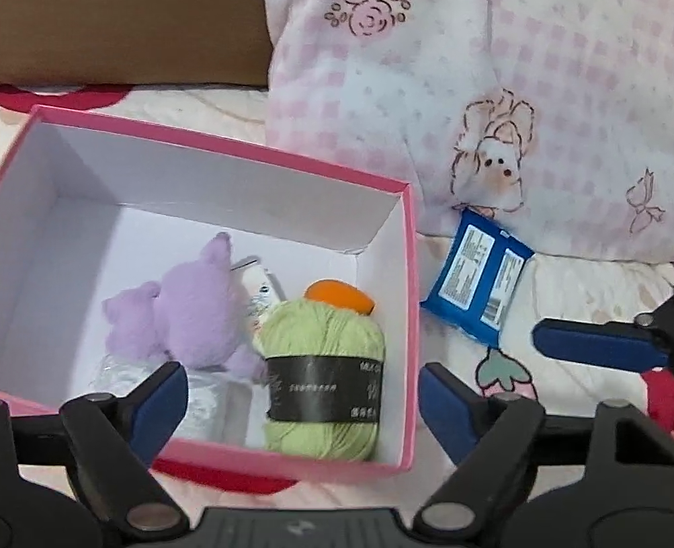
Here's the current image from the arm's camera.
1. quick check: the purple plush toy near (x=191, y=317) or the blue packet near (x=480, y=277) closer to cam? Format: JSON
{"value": "purple plush toy"}
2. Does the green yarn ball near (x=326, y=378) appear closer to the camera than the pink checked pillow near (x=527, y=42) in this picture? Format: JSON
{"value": true}
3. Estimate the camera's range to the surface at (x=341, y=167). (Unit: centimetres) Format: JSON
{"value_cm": 35.2}
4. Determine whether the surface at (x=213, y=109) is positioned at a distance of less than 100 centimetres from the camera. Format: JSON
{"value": true}
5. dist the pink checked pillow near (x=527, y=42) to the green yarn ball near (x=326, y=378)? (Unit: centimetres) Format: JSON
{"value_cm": 34.1}
